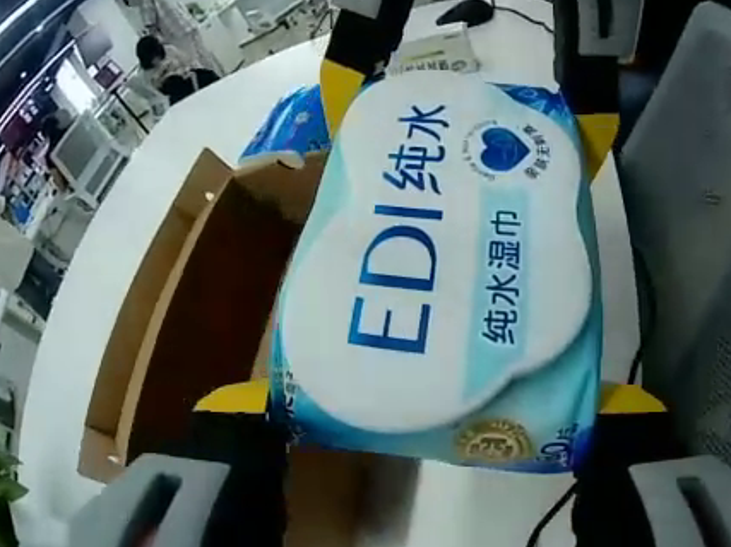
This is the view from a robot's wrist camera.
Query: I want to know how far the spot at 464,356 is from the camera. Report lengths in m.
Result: 0.075m
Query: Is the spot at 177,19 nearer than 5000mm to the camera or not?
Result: yes
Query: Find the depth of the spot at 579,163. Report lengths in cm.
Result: 8.6cm
